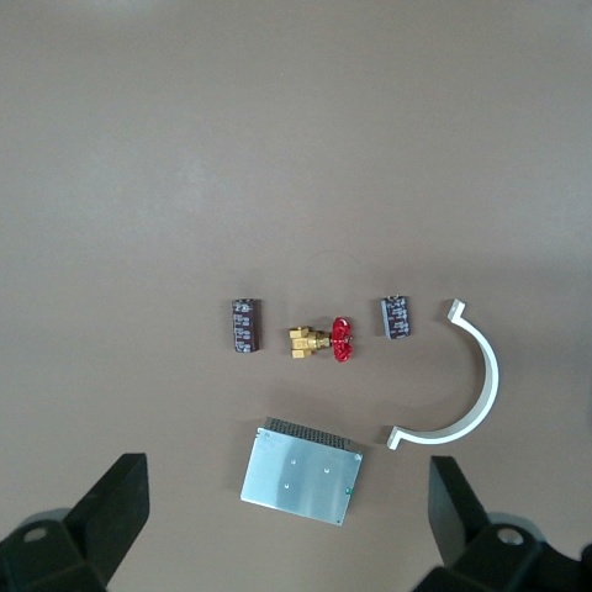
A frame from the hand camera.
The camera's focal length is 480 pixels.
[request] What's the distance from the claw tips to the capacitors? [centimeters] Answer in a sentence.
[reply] The gap is 40.5 centimetres.
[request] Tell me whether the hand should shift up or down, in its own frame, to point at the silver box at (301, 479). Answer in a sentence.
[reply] Move down.
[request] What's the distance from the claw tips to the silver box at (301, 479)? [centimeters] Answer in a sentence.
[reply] The gap is 44.4 centimetres.
